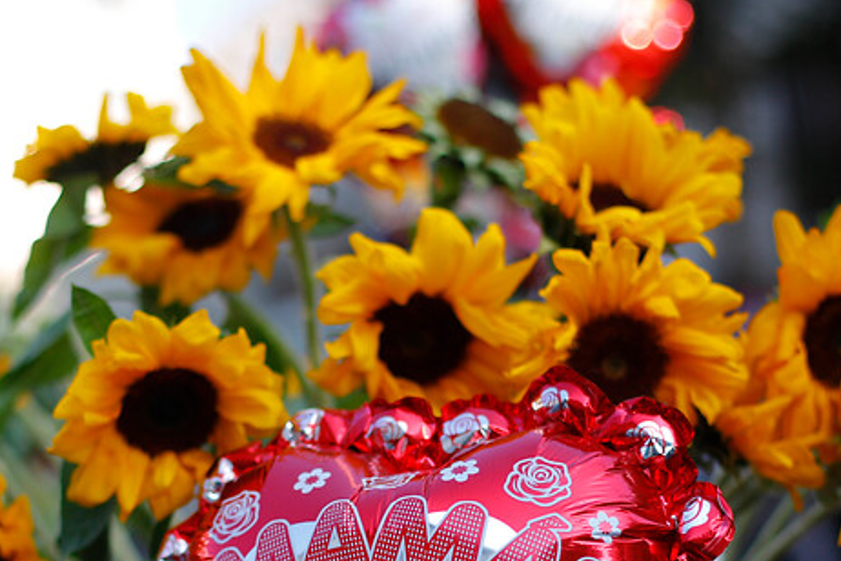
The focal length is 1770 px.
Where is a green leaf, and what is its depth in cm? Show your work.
Position in the image: (55, 243)
Edge pixels: (15, 317), (90, 179)
Size in the image = √((90 − 15)² + (317 − 179)²) = 157 px
True size ≈ 8.1 cm
Distance = focal length × true size / size in the image = 1770 × 8.1 / 157 = 91.3 cm
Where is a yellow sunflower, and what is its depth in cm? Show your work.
Position in the image: (432, 317)
Edge pixels: (319, 314), (552, 323)
Size in the image = √((552 − 319)² + (323 − 314)²) = 233 px
True size ≈ 10.8 cm
Distance = focal length × true size / size in the image = 1770 × 10.8 / 233 = 82.0 cm
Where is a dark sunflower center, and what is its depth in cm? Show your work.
Position in the image: (619, 356)
Edge pixels: (576, 336), (663, 377)
Size in the image = √((663 − 576)² + (377 − 336)²) = 96 px
True size ≈ 4.5 cm
Distance = focal length × true size / size in the image = 1770 × 4.5 / 96 = 83.0 cm
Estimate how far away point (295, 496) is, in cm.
77.9
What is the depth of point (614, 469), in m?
0.749
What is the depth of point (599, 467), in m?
0.751
